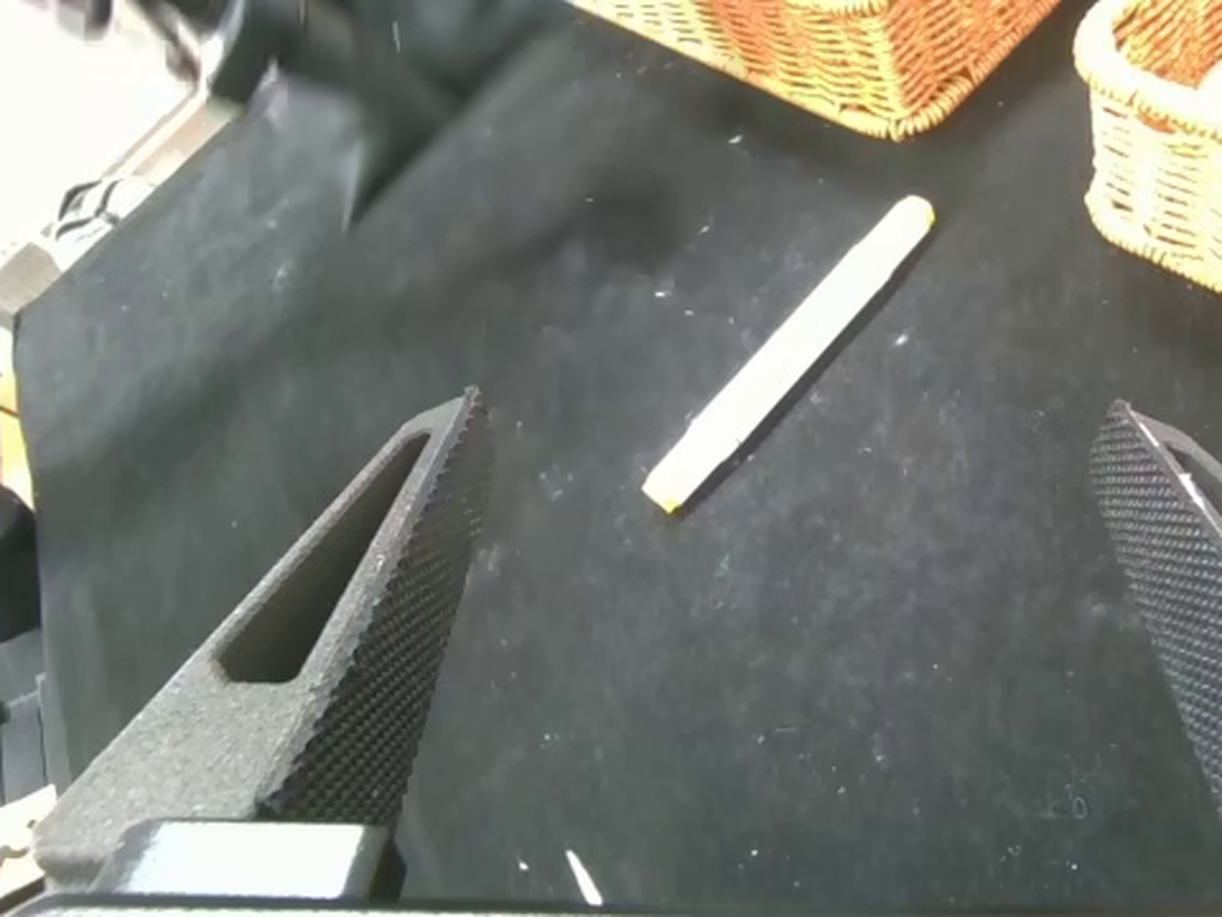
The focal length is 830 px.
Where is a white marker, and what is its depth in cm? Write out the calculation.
Pixel: (787, 357)
Endpoints: (654, 502), (925, 201)
Apparent size = sqrt((925 - 654)**2 + (502 - 201)**2) = 405 px
True size ~ 15.5 cm
Depth = focal length * true size / apparent size = 830 * 15.5 / 405 = 31.8 cm
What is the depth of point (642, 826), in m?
0.256
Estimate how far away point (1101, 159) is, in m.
0.269
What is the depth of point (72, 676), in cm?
41.3
